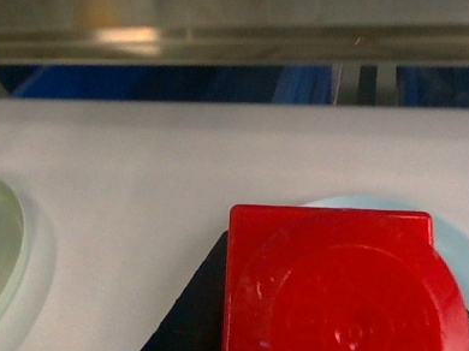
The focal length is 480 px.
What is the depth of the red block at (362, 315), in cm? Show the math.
True size ~ 3.2 cm
Endpoints: (225, 312), (468, 319)
Apparent size = sqrt((468 - 225)**2 + (319 - 312)**2) = 243 px
Depth = focal length * true size / apparent size = 480 * 3.2 / 243 = 6.3 cm
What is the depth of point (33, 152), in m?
0.443
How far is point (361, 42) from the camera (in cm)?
32.3
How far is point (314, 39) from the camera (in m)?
0.328
